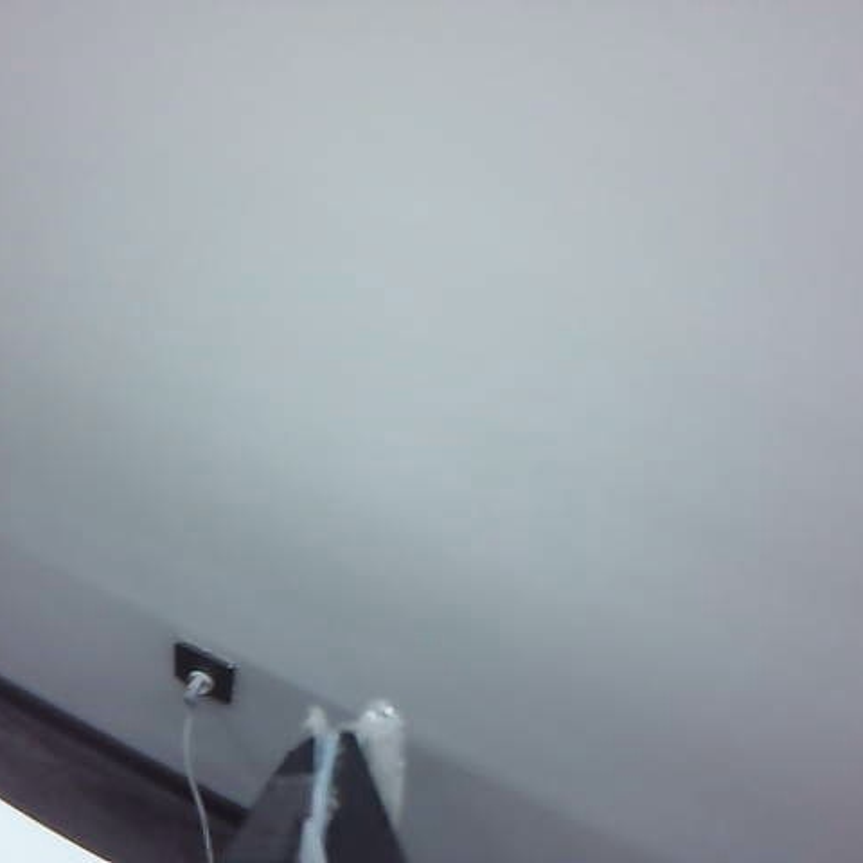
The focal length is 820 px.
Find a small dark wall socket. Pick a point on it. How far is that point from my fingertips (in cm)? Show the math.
Where the fingertips would meet: pixel (318, 747), depth ≈ 9.6 cm
Small dark wall socket: pixel (191, 660), depth ≈ 106.4 cm
Ahead = object depth - fingertip depth = 106.4 - 9.6 = 96.8 cm
Right of the fingertips ≈ -25.5 cm
Down from the fingertips ≈ 26.4 cm
Straight-line distance = sqrt(ahead^2 + right^2 + down^2) = sqrt(96.8^2 + (-25.5)^2 + 26.4^2) = 103.5 cm
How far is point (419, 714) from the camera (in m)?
0.942
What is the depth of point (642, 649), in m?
0.764
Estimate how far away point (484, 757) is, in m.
0.937
